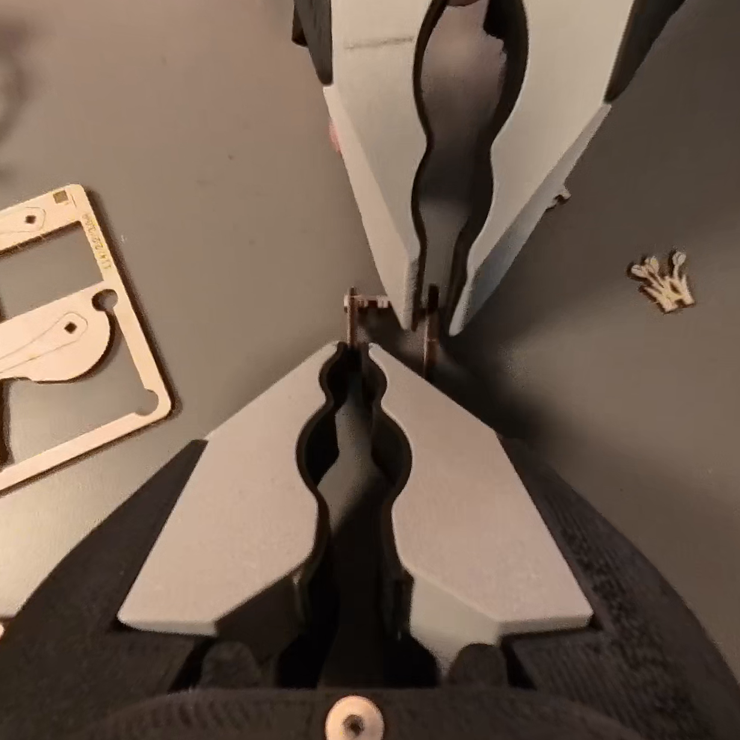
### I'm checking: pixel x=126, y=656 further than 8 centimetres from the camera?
no

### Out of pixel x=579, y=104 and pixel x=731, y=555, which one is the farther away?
pixel x=731, y=555

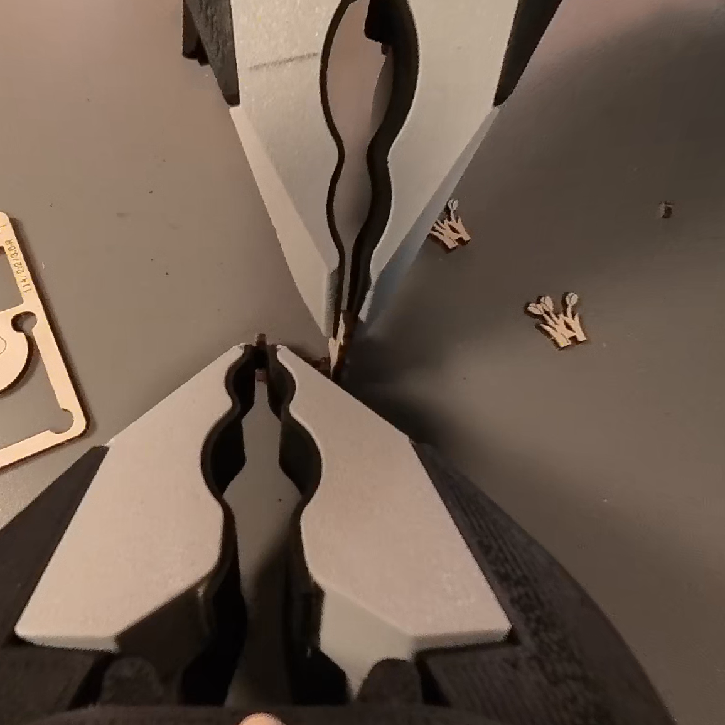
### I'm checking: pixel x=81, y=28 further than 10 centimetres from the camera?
yes

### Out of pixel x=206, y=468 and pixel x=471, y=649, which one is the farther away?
pixel x=206, y=468

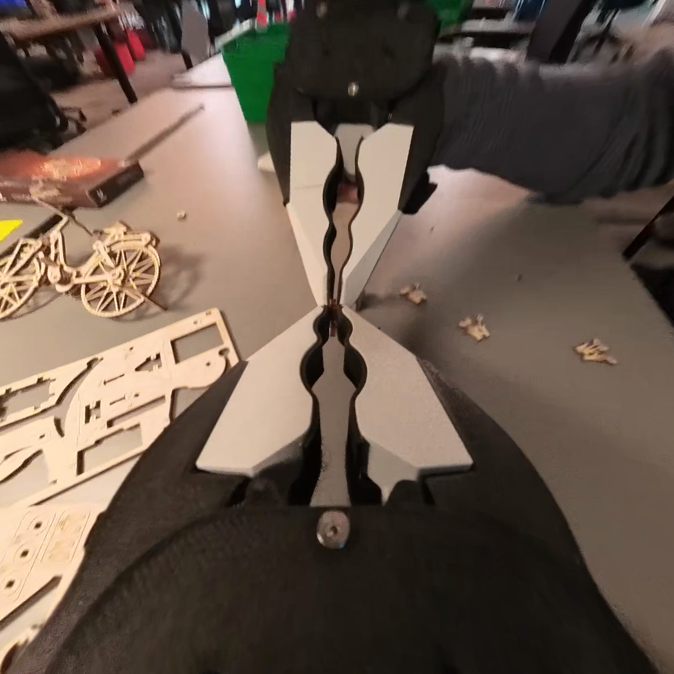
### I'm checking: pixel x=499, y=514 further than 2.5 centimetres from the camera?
yes

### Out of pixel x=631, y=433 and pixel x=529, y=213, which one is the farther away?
pixel x=529, y=213

